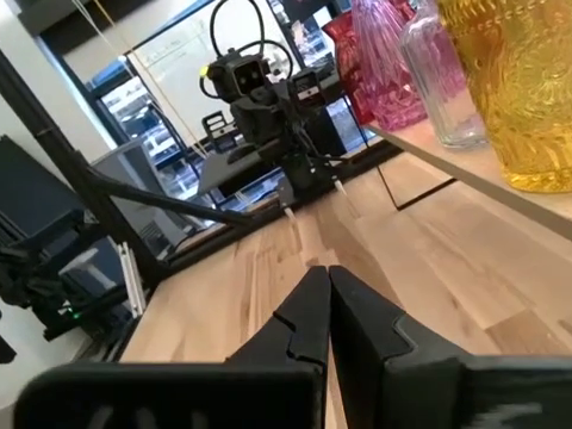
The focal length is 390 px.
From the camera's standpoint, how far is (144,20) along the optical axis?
322.5 centimetres

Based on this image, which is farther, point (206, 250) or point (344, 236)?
point (206, 250)

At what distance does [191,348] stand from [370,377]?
1.568 feet

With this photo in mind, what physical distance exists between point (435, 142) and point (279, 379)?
0.888 ft

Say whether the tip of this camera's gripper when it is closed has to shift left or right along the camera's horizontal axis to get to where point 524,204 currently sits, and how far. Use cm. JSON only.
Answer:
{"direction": "right", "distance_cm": 9.1}

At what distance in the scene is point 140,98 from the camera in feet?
11.416

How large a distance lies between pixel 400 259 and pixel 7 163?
3.410 meters

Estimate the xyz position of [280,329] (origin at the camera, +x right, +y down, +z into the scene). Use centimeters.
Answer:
(-0.1, 2.0, 6.7)

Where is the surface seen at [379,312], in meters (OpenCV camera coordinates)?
(0.018, 0.019, 0.074)

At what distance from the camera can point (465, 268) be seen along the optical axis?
364 millimetres

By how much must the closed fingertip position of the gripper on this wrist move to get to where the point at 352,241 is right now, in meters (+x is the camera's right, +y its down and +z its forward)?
(0.079, 0.018, 0.420)

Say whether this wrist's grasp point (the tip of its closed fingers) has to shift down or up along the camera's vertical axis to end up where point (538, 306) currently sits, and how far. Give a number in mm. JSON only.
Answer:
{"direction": "down", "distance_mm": 52}

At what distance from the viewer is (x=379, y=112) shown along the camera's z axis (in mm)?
347

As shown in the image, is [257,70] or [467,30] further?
[257,70]

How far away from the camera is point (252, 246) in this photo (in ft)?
2.306

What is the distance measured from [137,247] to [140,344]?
237mm

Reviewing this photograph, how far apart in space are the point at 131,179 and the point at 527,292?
1.959m

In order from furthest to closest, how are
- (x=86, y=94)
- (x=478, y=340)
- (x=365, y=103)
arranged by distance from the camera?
(x=86, y=94), (x=365, y=103), (x=478, y=340)

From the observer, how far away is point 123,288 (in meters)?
0.841

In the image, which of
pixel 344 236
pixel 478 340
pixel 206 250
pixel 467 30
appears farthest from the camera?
pixel 206 250

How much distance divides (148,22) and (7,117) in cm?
138.4

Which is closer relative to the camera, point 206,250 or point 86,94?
point 206,250

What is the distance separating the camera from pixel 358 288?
3.40 inches

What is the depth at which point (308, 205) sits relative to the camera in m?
0.735

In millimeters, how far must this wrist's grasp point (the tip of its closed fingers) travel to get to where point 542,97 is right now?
113

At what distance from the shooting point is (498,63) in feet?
0.487

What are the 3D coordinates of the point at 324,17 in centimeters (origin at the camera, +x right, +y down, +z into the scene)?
(13.3, -67.7, 132.0)
